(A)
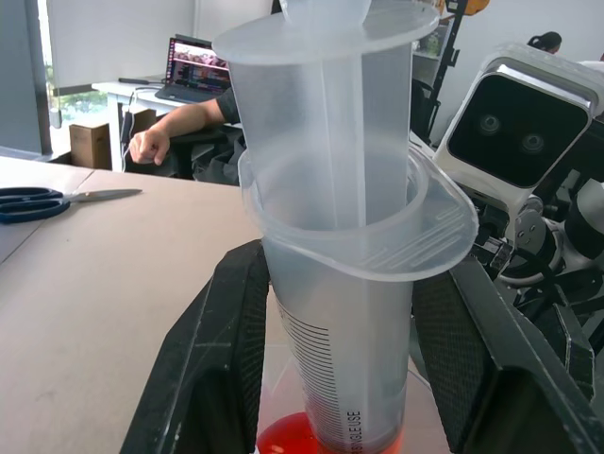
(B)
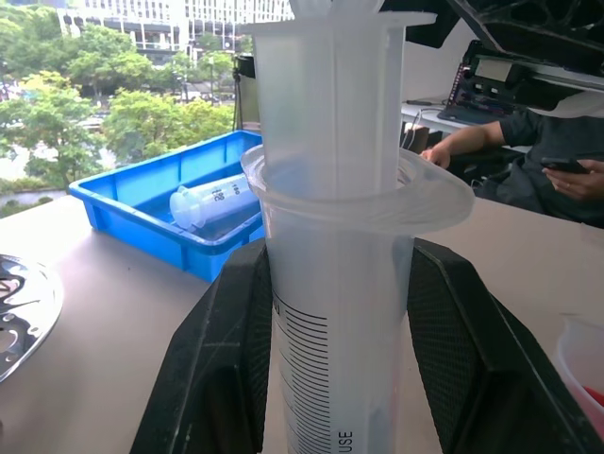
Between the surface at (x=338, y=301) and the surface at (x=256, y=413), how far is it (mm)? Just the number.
28
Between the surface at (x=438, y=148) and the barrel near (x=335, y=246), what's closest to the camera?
barrel near (x=335, y=246)
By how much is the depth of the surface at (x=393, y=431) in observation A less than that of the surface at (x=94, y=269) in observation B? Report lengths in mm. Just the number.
294
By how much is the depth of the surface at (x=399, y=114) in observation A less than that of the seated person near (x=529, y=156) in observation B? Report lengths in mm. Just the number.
933
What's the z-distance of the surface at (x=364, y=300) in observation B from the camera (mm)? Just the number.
83
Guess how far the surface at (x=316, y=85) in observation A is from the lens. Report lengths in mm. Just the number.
65
